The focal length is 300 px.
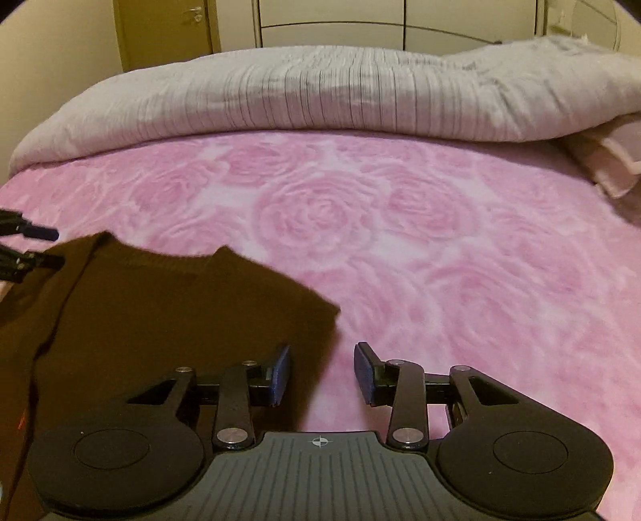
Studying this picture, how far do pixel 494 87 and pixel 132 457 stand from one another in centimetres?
46.7

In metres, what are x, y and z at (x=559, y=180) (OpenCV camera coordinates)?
(0.325, -0.135, 0.299)

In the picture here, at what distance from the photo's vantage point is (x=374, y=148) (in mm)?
333

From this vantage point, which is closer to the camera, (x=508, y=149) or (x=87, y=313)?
(x=87, y=313)

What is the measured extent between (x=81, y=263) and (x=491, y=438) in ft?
1.03

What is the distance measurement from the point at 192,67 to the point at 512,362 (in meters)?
0.61

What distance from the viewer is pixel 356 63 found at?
1.057 feet

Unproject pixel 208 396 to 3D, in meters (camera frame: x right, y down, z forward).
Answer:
(-0.036, 0.037, 0.083)

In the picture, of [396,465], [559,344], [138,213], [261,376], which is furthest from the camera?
[138,213]

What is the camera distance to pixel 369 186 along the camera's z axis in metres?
0.27

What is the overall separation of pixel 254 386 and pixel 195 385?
19 mm

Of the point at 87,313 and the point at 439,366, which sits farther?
the point at 87,313

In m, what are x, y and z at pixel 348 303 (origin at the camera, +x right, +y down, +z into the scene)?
(0.015, 0.014, 0.176)

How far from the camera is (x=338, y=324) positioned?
0.17 m

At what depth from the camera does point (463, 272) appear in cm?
19.0

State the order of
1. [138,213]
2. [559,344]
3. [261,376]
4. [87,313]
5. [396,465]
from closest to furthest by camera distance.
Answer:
1. [396,465]
2. [261,376]
3. [559,344]
4. [87,313]
5. [138,213]

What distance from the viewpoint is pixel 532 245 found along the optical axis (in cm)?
20.7

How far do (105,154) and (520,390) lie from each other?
2.223 feet

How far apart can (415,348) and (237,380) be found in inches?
3.99

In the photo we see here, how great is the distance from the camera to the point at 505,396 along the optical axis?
67mm

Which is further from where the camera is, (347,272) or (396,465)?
(347,272)

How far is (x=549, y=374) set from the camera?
0.13 m

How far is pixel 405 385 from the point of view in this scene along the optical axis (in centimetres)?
8.2
